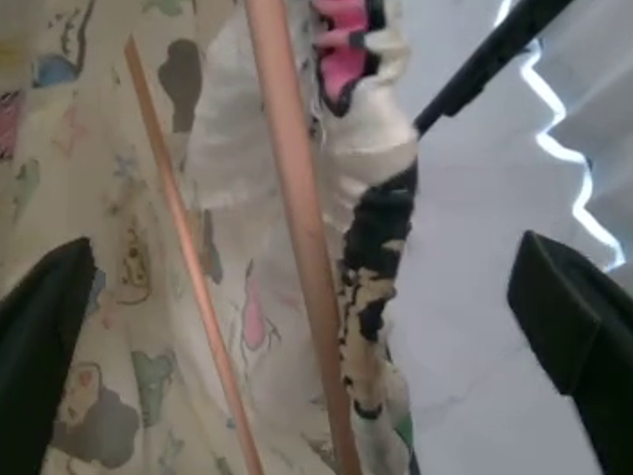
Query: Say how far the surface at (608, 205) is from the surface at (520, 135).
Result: Best guess: 0.26 m.
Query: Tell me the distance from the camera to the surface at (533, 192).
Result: Around 1.35 m.
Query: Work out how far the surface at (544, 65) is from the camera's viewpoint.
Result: I'd estimate 1.25 m.
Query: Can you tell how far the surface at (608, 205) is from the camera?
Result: It's about 1.19 m away.
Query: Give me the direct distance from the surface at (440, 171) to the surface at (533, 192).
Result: Best guess: 0.21 m.
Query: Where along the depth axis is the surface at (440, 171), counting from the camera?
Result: I'd say 1.38 m.
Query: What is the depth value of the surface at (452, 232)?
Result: 1.32 m or so.
